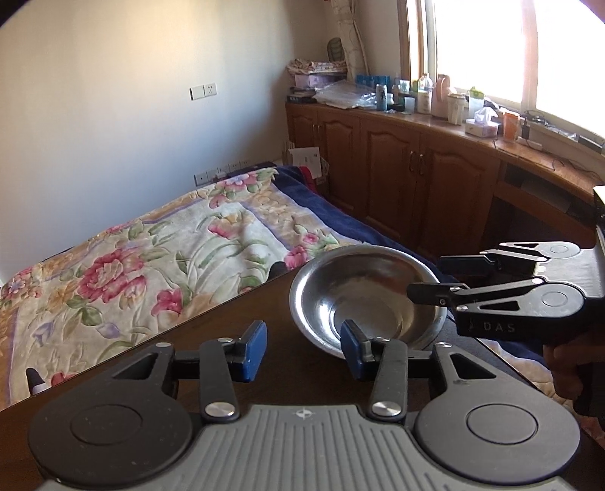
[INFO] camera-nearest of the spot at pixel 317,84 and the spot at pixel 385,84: the spot at pixel 385,84
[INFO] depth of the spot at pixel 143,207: 1.67 m
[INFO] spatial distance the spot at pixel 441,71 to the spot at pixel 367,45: 0.53 m
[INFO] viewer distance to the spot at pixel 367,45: 1.42 m
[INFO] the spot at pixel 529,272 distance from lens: 0.17 m
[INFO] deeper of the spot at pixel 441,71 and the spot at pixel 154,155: the spot at pixel 154,155
